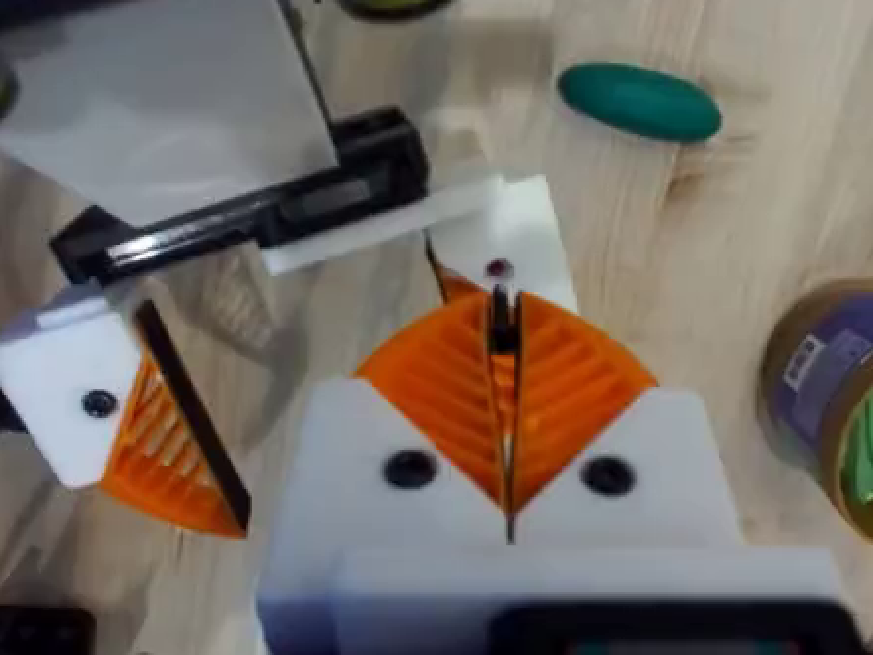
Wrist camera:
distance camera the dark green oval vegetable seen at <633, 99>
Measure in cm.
The depth is 37 cm.
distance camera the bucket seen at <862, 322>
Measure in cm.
The depth is 40 cm.
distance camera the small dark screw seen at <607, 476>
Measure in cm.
The depth is 12 cm.
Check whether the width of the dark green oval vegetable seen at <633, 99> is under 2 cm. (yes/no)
no
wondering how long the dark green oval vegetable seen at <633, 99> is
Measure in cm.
Estimated 9 cm.
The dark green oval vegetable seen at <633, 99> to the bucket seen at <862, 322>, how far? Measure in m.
About 0.18 m apart.
